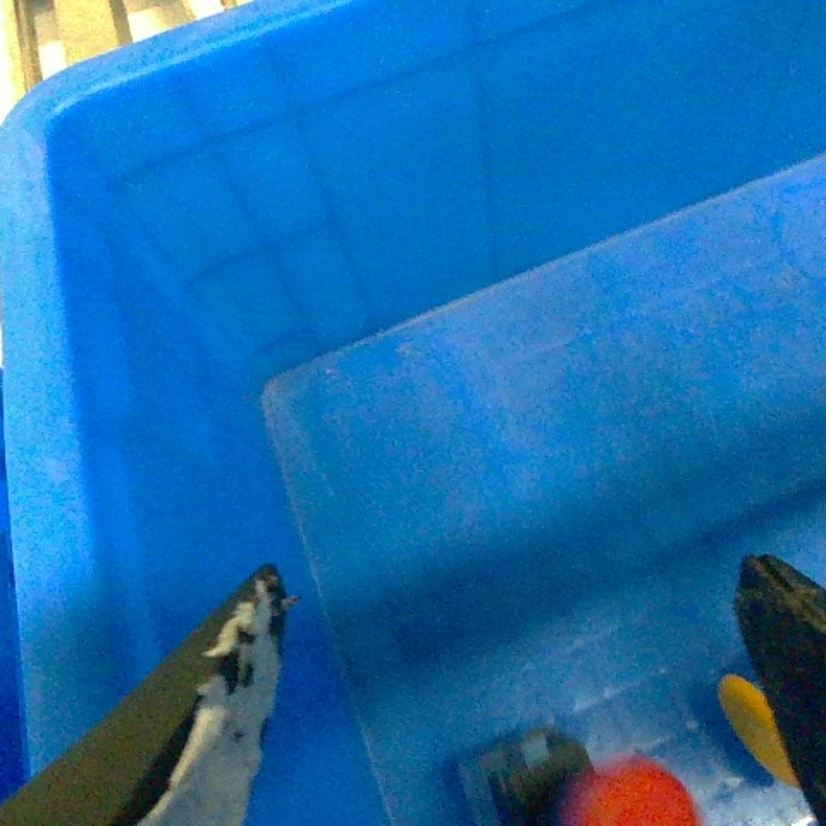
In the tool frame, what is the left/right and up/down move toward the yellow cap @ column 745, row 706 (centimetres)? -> The alignment correction needed for the yellow cap @ column 745, row 706 in gripper coordinates is 8.8 centimetres to the right and 12.2 centimetres down.
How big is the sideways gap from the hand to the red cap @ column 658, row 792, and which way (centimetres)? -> To line the gripper up with the red cap @ column 658, row 792, it needs to move 4.2 centimetres to the right.
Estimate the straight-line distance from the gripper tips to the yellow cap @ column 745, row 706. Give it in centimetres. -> Measured from the fingertips, the yellow cap @ column 745, row 706 is 16.7 centimetres away.
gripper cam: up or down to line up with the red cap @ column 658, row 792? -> In the wrist camera frame, the gripper points at the red cap @ column 658, row 792 by going down.
